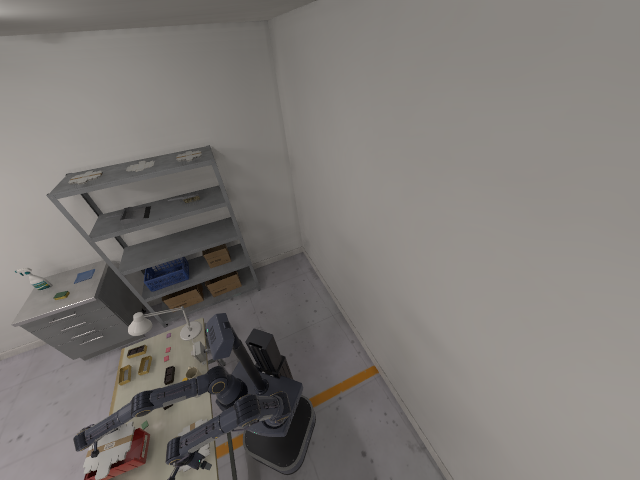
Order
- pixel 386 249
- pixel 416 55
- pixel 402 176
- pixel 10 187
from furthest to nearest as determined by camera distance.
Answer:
pixel 10 187 > pixel 386 249 > pixel 402 176 > pixel 416 55

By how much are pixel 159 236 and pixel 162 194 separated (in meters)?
0.521

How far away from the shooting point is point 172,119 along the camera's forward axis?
219.2 centimetres

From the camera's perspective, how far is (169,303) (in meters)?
2.845

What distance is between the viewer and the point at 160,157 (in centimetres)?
225.3

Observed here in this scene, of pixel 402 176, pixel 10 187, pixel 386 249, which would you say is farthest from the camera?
pixel 10 187

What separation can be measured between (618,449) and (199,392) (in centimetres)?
163.6

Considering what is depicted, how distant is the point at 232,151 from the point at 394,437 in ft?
9.941

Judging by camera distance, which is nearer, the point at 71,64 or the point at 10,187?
the point at 71,64

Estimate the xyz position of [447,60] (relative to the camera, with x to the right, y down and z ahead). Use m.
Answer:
(0.418, -0.589, 0.790)

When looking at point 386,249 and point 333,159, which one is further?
point 333,159

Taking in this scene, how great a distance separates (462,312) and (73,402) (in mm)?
3510

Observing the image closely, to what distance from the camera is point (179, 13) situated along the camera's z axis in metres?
1.346

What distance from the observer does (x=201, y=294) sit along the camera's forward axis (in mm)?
3036

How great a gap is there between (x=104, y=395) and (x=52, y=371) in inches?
31.50

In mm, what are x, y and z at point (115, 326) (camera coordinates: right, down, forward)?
(-2122, 897, 2499)

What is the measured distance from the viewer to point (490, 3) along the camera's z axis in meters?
0.639

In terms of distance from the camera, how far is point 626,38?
464 millimetres

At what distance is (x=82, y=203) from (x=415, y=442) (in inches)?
141.24

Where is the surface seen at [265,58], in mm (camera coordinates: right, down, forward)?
(-505, -1683, 2233)

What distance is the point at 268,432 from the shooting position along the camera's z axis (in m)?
1.306

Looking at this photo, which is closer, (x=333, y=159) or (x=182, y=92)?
(x=333, y=159)

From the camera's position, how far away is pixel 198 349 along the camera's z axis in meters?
1.750
